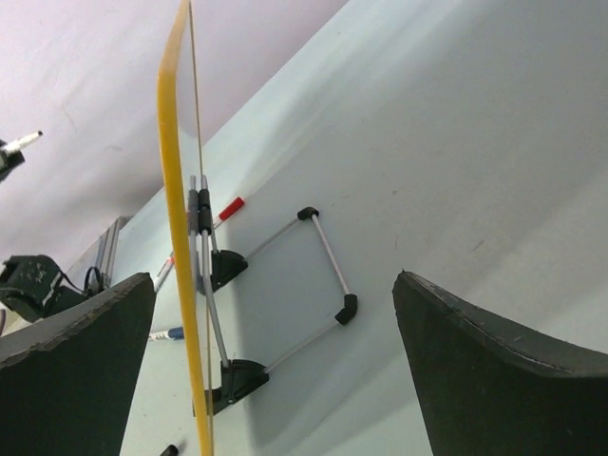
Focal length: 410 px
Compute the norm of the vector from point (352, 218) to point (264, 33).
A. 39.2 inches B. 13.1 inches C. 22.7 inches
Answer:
C.
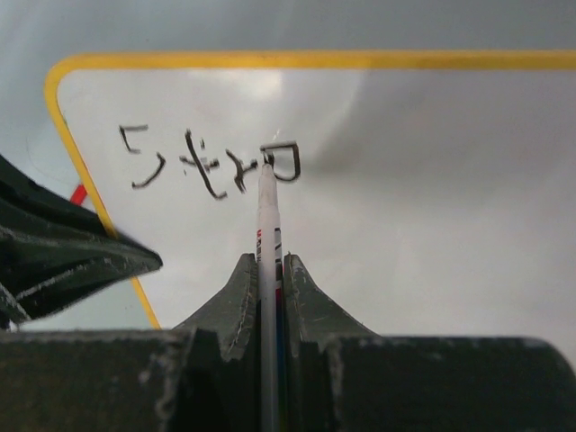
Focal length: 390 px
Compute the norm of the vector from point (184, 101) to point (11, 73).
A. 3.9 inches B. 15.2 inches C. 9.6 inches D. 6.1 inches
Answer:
B.
